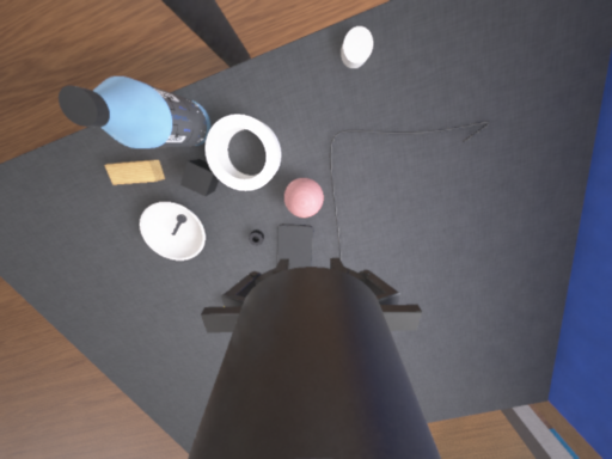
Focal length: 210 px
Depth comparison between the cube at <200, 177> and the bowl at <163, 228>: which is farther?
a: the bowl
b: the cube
a
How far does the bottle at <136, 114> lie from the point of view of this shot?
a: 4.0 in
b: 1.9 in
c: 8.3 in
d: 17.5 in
c
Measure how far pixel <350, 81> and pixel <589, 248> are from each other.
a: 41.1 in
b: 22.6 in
b
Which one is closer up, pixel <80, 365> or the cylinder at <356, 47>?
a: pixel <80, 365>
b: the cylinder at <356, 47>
b
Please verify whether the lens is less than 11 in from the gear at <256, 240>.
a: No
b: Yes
a
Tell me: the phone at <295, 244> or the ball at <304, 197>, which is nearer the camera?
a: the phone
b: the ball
b
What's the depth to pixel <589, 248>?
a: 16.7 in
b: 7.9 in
a
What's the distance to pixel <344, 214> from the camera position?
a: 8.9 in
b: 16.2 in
b
